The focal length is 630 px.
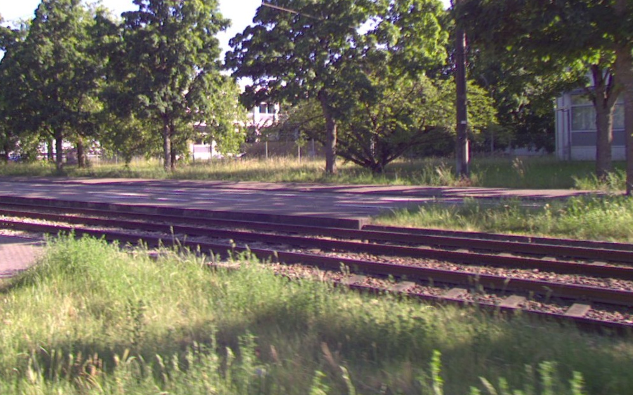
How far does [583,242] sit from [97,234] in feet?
28.8

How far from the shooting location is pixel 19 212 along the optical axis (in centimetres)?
1826

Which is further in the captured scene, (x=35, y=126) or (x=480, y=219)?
(x=35, y=126)

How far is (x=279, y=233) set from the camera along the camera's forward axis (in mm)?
13463

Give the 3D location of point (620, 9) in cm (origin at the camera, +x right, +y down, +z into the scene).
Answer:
(554, -342, 1252)

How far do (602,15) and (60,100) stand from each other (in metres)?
41.1

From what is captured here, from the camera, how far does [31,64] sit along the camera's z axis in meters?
41.4

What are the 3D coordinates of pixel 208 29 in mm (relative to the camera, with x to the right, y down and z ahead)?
(-6451, -9760, 36789)

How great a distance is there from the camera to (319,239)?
1253 cm

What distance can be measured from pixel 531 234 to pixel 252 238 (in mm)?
4993

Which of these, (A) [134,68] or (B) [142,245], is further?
(A) [134,68]

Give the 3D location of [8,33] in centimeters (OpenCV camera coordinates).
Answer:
(-2512, -1295, 4781)

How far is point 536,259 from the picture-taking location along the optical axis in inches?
418

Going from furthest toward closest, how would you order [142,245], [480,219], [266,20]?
[266,20] → [480,219] → [142,245]

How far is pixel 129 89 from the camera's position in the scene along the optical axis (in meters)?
42.2

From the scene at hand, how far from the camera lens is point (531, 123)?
59.1 metres

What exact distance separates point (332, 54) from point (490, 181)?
8.91m

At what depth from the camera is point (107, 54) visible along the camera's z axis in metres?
38.0

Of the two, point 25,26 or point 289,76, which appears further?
point 25,26

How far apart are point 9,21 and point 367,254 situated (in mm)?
47491

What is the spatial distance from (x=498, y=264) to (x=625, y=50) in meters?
5.51

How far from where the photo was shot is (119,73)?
125ft

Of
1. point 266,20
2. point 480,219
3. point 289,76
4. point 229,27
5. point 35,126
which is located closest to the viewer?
point 480,219
